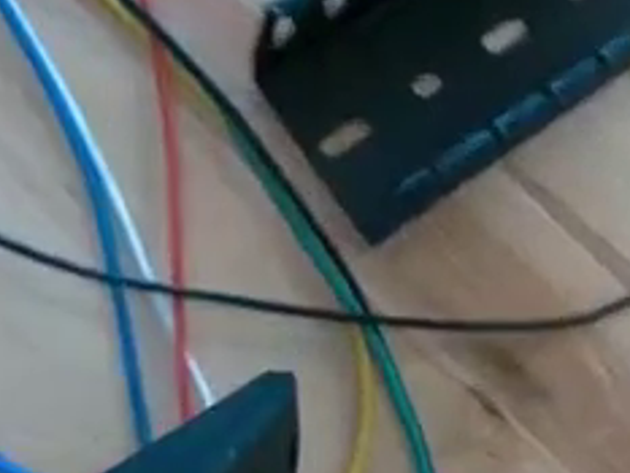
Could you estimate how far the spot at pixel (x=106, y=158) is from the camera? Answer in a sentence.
It's about 0.205 m away.
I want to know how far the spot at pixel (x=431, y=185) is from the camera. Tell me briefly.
Somewhere near 0.207 m.
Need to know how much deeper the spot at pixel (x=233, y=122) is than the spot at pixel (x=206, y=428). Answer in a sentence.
That's about 0.124 m.
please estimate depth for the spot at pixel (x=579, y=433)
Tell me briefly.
Close to 0.202 m.
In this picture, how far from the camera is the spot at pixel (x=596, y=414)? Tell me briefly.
Estimated at 0.203 m.
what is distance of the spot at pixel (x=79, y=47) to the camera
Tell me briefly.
About 0.209 m from the camera.
